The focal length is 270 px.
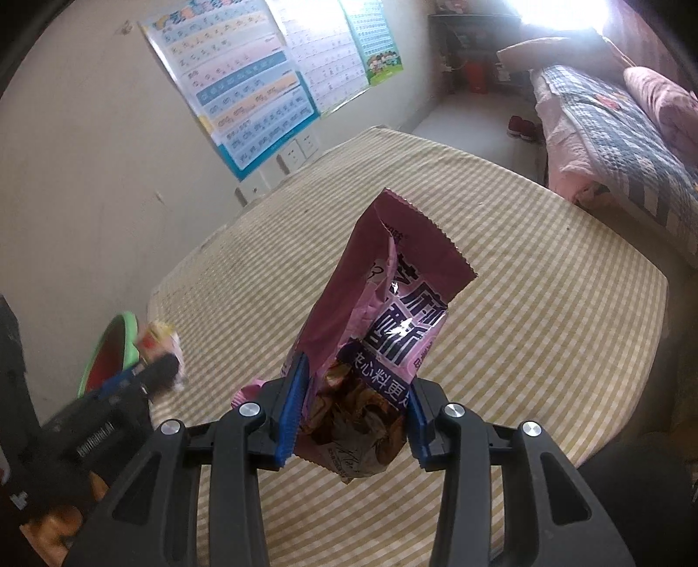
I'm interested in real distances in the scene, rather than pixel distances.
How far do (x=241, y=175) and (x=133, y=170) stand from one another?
31.4cm

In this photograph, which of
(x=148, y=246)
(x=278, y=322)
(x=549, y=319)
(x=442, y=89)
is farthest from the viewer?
(x=442, y=89)

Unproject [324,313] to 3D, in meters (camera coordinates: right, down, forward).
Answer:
(-0.010, 0.008, 0.111)

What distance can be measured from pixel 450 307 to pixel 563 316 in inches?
4.01

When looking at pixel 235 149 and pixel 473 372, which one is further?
pixel 235 149

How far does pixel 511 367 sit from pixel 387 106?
1.361m

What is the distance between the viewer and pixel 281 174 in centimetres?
76.4

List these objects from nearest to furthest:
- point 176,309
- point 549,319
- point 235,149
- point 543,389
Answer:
point 543,389 → point 549,319 → point 176,309 → point 235,149

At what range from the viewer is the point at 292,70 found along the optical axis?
626 millimetres

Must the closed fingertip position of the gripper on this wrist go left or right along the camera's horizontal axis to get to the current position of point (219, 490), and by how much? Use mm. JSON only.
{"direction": "left", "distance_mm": 31}

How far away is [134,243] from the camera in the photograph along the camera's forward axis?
1.529 feet

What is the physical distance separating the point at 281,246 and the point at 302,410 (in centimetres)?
25.8

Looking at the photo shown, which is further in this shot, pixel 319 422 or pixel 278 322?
pixel 278 322

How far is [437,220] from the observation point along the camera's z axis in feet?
0.877

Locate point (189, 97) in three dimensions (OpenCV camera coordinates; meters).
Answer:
(-0.388, -0.484, 0.434)

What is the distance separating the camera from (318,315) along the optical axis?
11.3 cm

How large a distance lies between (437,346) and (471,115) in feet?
5.979

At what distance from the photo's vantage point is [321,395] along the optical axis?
0.097 m

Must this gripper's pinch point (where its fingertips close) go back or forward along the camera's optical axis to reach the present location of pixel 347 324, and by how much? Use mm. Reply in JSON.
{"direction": "back", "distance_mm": 30}

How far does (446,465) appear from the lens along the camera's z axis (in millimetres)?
63

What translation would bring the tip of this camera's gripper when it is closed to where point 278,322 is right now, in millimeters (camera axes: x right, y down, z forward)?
(-70, -10, 129)

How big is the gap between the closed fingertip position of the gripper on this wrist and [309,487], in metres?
0.116

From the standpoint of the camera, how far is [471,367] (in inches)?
7.02

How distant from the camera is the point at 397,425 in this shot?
8.8 centimetres

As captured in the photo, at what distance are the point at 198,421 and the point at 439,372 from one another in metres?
0.235

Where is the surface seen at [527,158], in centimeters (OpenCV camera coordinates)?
(85.1, -65.3, 94.7)

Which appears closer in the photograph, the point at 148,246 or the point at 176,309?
the point at 176,309
